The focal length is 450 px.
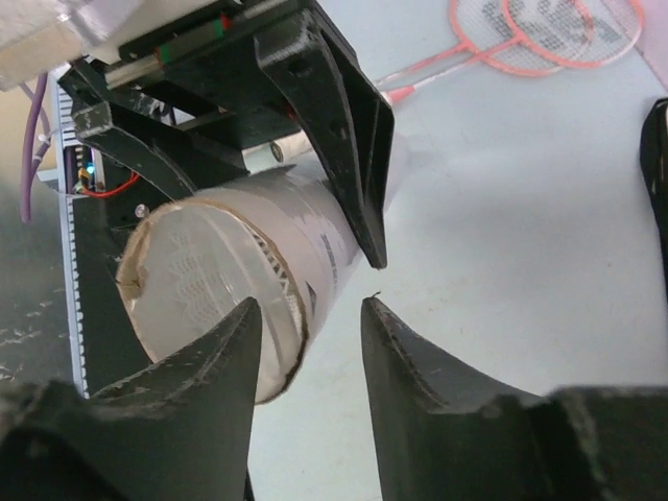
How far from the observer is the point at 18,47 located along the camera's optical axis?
0.361ft

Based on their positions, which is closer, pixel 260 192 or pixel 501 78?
pixel 260 192

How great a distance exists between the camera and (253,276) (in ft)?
0.430

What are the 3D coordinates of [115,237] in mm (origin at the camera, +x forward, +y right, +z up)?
(452, -226, 13)

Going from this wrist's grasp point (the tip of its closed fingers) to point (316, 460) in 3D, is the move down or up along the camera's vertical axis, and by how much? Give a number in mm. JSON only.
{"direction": "down", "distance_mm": 173}

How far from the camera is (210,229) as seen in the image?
13.0cm

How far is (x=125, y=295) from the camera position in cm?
14.3

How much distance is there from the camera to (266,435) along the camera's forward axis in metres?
0.407

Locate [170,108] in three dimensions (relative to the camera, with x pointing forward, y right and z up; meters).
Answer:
(0.203, -0.075, 0.066)

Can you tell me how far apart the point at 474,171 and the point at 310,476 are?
0.395 m

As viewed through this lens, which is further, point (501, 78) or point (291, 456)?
point (501, 78)

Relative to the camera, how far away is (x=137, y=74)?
6.50 inches

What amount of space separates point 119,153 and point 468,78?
56.2cm

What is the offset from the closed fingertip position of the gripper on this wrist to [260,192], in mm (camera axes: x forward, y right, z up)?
(7, -17, 38)

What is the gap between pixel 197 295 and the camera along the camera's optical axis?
13.9 centimetres

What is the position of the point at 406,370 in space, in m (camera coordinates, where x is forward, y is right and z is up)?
(0.086, 0.014, -0.023)

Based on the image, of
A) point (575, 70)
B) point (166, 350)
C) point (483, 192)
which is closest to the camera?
point (166, 350)

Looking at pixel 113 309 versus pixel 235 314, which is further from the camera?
pixel 113 309

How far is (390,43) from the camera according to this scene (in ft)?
2.084

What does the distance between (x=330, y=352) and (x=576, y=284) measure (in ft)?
0.978

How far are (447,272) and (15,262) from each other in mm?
449

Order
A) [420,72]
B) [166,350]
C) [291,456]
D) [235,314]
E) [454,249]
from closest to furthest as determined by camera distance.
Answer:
[235,314], [166,350], [291,456], [454,249], [420,72]

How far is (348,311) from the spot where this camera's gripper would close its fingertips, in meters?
0.323

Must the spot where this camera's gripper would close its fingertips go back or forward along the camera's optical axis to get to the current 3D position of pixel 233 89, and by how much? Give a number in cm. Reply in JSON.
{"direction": "forward", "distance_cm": 2.8}

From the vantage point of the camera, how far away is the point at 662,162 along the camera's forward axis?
0.605 metres

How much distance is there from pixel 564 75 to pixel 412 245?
379 millimetres

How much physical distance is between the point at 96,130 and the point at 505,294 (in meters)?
0.450
